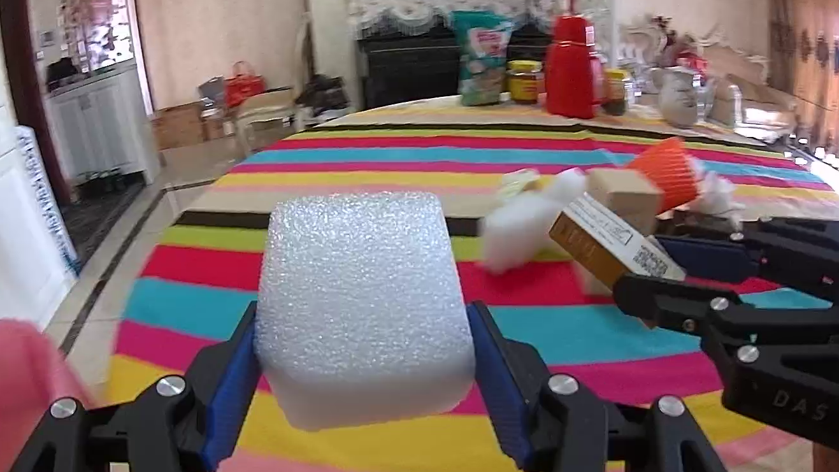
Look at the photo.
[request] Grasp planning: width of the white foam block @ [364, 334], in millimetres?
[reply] 58 mm
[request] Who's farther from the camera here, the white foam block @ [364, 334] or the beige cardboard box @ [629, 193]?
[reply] The beige cardboard box
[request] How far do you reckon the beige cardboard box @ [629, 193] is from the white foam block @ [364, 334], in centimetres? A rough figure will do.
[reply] 26 cm
